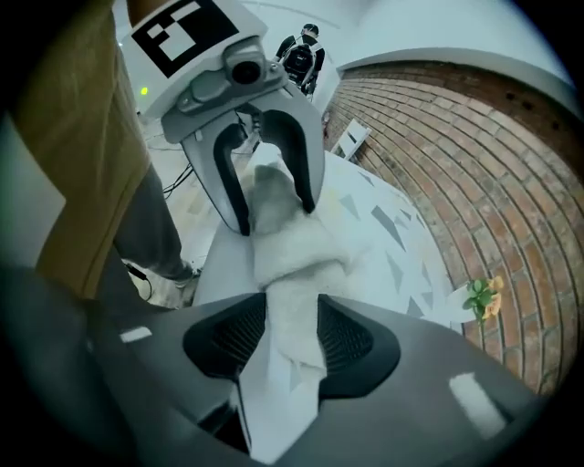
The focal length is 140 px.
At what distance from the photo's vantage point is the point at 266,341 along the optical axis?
9.3cm

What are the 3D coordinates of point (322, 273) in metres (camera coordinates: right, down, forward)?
(0.023, 0.037, 0.105)

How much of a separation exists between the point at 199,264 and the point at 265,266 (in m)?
0.754

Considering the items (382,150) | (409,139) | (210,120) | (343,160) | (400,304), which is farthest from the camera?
(382,150)

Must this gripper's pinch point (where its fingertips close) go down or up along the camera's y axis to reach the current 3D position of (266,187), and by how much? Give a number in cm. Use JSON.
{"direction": "up", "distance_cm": 9.6}

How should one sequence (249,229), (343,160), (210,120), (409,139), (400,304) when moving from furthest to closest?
1. (409,139)
2. (343,160)
3. (400,304)
4. (249,229)
5. (210,120)

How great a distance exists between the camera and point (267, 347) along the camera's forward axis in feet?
0.290

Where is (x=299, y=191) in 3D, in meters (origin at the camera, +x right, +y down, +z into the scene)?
(0.005, -0.035, 0.130)

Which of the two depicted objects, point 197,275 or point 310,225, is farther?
point 197,275

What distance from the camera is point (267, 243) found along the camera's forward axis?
4.40 inches

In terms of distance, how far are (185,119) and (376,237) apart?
28.9 cm

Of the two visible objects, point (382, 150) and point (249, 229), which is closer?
point (249, 229)

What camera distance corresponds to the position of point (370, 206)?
28.0 centimetres

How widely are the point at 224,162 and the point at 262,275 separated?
0.094 metres

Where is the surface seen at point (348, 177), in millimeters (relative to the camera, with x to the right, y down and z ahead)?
(137, -127, 323)

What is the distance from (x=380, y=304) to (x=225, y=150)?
0.237m

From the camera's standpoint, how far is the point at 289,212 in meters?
0.124

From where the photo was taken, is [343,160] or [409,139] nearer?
[343,160]

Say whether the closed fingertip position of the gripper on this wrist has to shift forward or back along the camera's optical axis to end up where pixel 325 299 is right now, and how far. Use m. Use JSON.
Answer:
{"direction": "back", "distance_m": 0.019}

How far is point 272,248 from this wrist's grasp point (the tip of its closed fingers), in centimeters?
3.8

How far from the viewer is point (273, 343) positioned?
0.091m

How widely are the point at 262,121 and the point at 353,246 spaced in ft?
0.604

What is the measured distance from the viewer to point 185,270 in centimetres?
51.8

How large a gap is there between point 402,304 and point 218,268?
0.250 m

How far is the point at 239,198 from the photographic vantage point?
0.106 metres

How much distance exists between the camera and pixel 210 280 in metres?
0.104

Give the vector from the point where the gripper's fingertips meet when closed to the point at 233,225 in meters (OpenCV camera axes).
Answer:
(-0.043, -0.054, 0.000)
